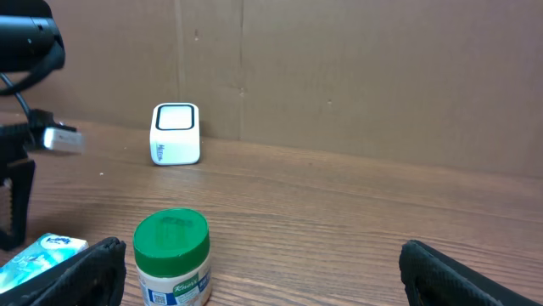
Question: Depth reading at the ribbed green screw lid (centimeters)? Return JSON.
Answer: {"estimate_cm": 24.7}

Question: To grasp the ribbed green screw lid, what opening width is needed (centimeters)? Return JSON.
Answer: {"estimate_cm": 6.1}

